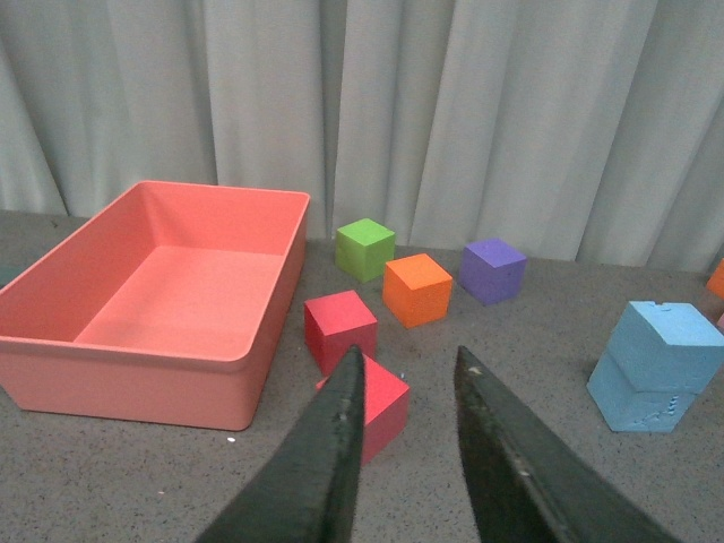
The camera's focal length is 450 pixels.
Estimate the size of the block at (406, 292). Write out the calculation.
Actual size ~ 9.4 cm
Edges: (382, 298), (452, 281)
Size in pixels = sqrt((452 - 382)**2 + (298 - 281)**2) = 72 px
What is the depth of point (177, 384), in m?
0.374
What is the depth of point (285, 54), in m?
0.578
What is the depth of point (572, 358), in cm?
52.5
